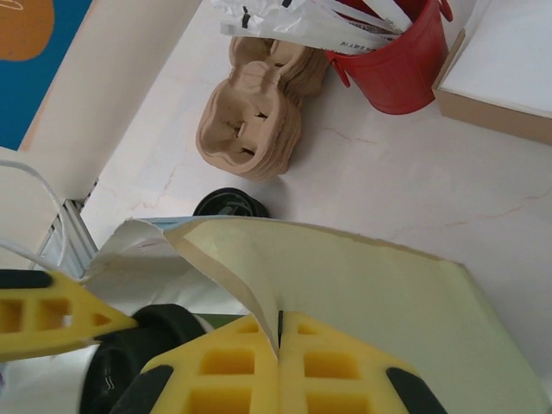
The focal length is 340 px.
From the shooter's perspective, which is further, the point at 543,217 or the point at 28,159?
the point at 28,159

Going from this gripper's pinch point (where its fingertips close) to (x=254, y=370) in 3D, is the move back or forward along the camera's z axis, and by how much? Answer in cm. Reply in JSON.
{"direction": "back", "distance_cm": 2.7}

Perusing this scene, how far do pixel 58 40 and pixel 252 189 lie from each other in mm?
465

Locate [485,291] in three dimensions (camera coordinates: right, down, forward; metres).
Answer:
(0.182, 0.073, 0.290)

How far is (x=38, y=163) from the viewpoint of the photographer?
26.85 inches

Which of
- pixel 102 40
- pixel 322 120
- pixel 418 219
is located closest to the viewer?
pixel 418 219

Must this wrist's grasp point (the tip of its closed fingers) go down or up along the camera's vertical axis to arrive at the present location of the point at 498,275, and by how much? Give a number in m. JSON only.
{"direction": "down", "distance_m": 0.025}

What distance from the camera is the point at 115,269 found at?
0.458 feet

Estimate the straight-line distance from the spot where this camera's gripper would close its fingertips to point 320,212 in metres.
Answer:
0.308

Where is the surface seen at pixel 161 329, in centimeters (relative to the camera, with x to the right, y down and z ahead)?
(-4.0, 4.3, 12.0)

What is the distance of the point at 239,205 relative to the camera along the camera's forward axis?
16.33 inches

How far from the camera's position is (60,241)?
73.1cm

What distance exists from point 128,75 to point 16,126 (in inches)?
8.97

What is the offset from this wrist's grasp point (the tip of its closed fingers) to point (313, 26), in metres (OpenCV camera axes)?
(0.025, -0.153, 0.129)

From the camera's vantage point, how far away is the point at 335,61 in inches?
12.37

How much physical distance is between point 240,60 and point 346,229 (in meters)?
0.229

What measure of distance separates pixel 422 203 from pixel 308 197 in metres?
0.130

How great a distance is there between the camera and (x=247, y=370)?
0.073 meters

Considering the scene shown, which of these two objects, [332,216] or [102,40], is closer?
[332,216]

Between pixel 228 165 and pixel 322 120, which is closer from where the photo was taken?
pixel 228 165

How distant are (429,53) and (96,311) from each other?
31.3 cm

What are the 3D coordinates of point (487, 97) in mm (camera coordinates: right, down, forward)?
(176, -90, 276)

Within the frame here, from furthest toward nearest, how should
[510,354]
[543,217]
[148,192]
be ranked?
1. [148,192]
2. [543,217]
3. [510,354]

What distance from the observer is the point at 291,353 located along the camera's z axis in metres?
0.069

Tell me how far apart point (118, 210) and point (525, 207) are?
61.6cm

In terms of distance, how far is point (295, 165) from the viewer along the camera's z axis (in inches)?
16.93

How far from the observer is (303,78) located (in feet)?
1.214
